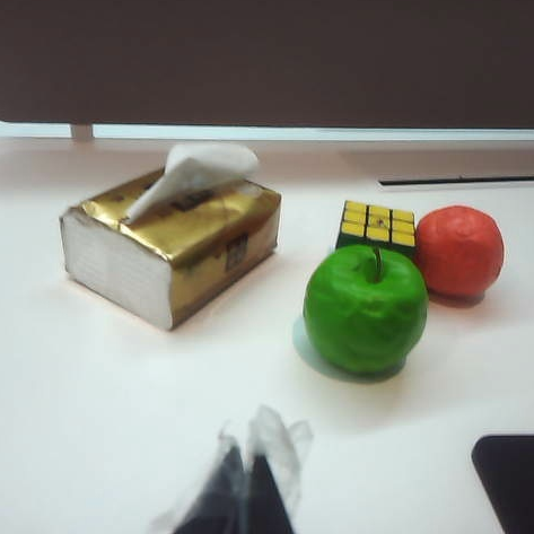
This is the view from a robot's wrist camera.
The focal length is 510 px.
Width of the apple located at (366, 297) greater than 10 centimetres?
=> No.
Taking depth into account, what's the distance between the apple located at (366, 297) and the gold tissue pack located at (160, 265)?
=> Roughly 12.8 centimetres.
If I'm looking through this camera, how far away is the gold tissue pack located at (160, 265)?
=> Roughly 32.0 centimetres.
